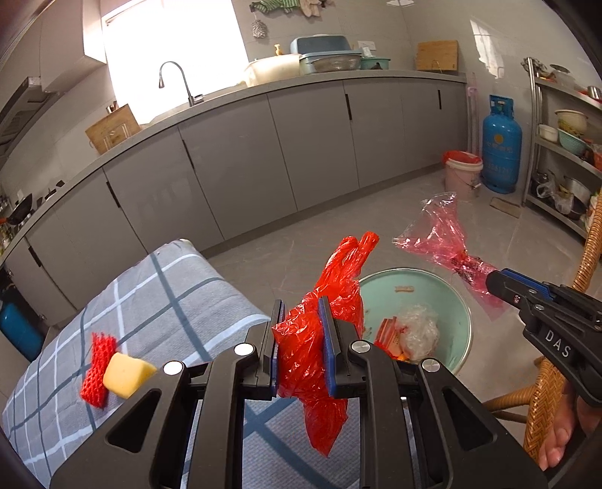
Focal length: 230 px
The depth of the spot at (281, 413) is 155 millimetres.
Comparing how far the spot at (352, 385) and the spot at (119, 357) are from the camera, the farther is the spot at (119, 357).
The distance from the camera to the spot at (202, 74) comes out to 1116 millimetres.
In camera coordinates, the spot at (486, 162) has a depth of 1110 millimetres.
The spot at (294, 187) is at a depth of 1186 millimetres.
